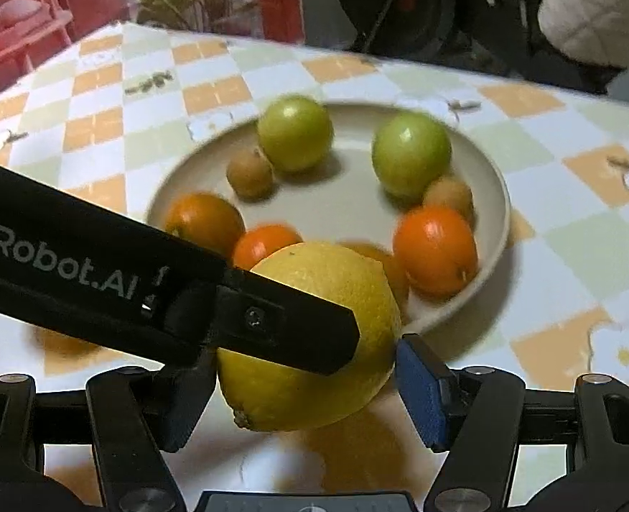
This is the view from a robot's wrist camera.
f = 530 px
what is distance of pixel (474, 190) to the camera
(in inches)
11.5 in
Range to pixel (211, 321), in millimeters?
88 mm
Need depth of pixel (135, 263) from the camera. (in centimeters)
7.8 cm
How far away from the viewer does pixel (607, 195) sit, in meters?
0.296 m
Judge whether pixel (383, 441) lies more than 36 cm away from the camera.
nope
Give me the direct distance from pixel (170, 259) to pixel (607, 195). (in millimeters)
299 mm
